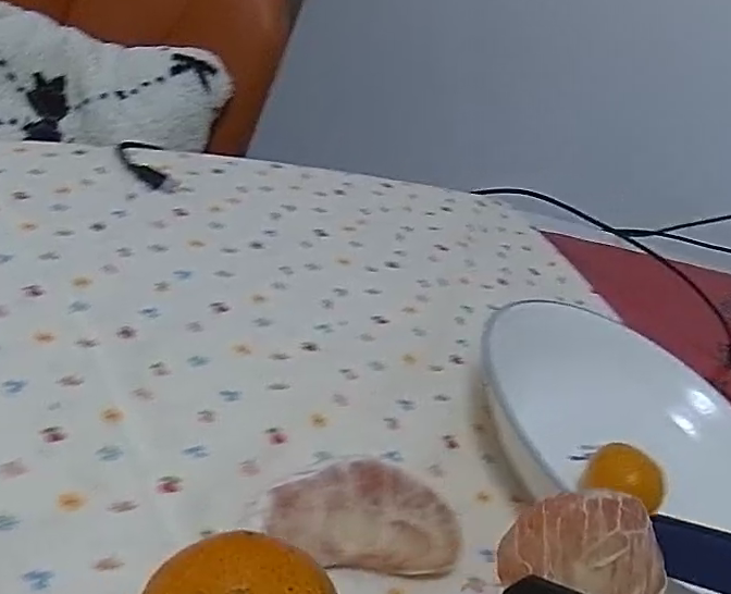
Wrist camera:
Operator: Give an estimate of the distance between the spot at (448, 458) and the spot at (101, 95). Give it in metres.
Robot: 0.572
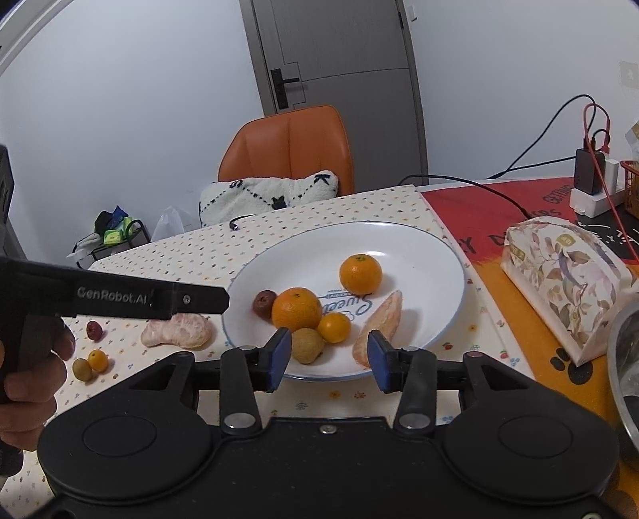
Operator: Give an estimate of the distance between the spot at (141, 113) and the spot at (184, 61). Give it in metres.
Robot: 0.412
